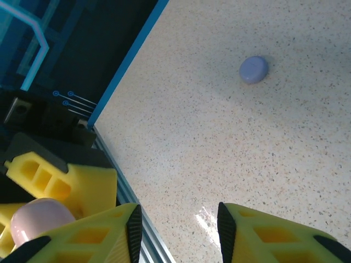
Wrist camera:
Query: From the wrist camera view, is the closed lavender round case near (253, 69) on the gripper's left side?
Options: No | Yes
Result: No
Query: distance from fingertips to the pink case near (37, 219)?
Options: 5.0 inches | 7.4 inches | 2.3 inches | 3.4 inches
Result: 2.3 inches
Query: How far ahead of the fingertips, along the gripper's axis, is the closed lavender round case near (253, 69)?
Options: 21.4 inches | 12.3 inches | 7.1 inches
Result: 12.3 inches
